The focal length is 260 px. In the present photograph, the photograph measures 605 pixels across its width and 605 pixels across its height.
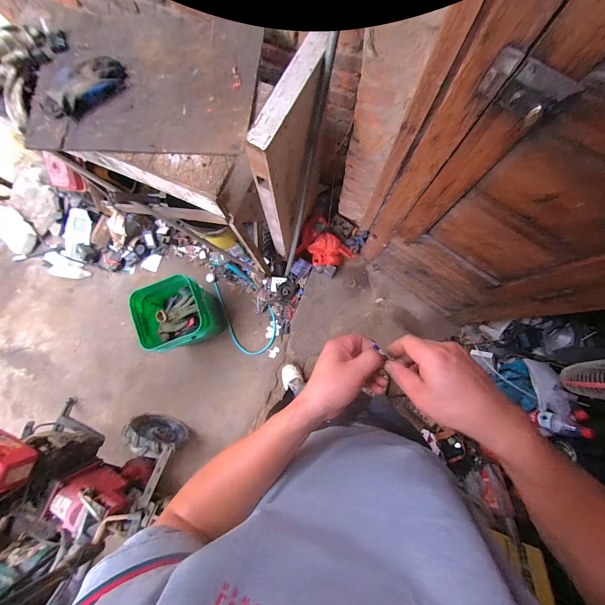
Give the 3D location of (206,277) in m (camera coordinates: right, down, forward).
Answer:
(-0.558, -0.144, 1.514)

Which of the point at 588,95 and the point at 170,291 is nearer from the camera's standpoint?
the point at 588,95

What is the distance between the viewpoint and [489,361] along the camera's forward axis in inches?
43.57

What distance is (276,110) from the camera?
600 millimetres

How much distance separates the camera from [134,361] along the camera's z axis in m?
1.49

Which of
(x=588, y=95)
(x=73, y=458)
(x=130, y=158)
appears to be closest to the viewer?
(x=588, y=95)

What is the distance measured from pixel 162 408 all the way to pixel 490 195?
5.636ft

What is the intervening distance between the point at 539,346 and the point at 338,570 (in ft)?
3.94

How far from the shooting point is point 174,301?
133.2 cm

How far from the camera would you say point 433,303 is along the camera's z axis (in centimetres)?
130.5

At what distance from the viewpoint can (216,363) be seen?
4.736 feet

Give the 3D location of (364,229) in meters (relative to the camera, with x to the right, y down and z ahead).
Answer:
(0.312, -0.367, 1.307)

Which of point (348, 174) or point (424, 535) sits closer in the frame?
point (424, 535)

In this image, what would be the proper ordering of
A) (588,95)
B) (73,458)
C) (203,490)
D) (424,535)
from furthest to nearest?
(73,458)
(588,95)
(203,490)
(424,535)

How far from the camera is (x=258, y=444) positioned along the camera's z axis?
32.3 centimetres

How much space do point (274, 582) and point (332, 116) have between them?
4.133ft

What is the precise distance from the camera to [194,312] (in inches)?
50.44

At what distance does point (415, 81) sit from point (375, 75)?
100mm

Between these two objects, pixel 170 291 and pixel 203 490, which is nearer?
pixel 203 490

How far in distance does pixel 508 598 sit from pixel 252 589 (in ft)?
0.59

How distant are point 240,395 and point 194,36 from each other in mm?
1472

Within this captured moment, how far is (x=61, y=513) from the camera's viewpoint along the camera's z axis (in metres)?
0.94

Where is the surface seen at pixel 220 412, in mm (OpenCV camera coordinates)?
(-456, 612, 1440)
